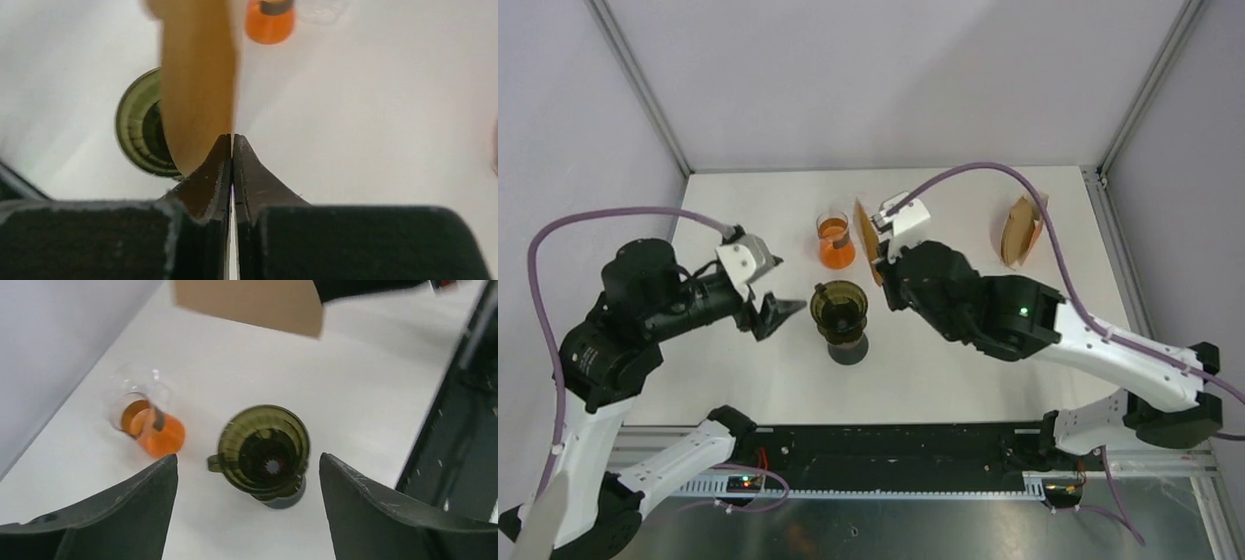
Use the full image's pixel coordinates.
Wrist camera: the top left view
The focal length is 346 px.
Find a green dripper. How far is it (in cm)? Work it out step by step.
Position in the image: (141, 123)
Edge pixels: (133, 81), (152, 174)
Size in the image = √((152 - 133)² + (174 - 81)²) = 95 px
Actual size ≈ 8.7 cm
Depth = focal length × actual size / size in the image = 346 × 8.7 / 95 = 31.7 cm
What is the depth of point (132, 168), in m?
0.499
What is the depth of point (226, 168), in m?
0.104
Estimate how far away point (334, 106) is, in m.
0.527
